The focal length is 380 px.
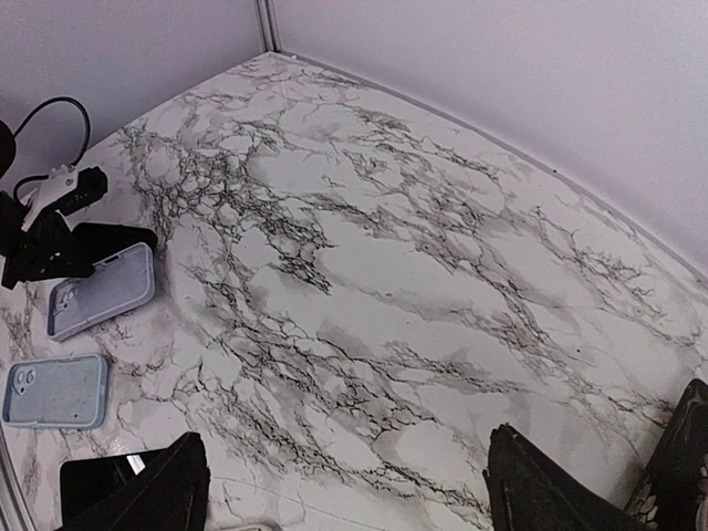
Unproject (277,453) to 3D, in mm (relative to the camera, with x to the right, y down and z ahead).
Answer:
(-53, 148, 270)

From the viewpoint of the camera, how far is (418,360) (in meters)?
0.31

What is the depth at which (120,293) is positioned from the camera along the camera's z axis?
35.8 centimetres

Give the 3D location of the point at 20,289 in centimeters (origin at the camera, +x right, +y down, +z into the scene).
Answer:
(-44.1, 3.6, 38.7)

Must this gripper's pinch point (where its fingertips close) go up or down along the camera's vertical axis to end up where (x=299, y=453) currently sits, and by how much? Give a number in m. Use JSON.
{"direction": "down", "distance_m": 0.095}

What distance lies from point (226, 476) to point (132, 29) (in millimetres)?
736

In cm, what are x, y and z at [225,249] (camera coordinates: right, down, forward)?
(-12.9, -1.4, 39.8)

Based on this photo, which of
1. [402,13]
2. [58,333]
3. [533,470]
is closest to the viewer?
[533,470]

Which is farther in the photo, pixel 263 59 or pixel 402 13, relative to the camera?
pixel 263 59

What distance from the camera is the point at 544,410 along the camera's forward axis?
271mm

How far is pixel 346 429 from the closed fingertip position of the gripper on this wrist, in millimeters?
201

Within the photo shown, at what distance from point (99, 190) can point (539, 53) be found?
1.687ft

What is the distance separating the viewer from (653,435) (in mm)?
238

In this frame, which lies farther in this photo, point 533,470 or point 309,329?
point 309,329

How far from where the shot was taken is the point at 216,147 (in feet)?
1.69

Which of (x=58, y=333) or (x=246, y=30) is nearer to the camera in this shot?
(x=58, y=333)

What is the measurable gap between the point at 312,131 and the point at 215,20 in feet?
1.34

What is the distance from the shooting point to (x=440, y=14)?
44.8cm

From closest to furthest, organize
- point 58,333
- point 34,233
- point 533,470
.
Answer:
point 533,470 < point 34,233 < point 58,333

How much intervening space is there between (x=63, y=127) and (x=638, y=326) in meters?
0.91

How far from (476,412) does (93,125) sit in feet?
2.55

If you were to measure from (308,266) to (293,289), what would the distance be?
30mm

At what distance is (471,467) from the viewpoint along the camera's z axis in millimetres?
252

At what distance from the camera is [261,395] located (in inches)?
11.81

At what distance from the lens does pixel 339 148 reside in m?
0.49

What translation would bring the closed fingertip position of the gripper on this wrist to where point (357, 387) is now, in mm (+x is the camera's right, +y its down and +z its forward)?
(9, 50, 206)

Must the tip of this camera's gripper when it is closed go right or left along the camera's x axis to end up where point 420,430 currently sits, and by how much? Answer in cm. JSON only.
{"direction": "right", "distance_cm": 5.8}
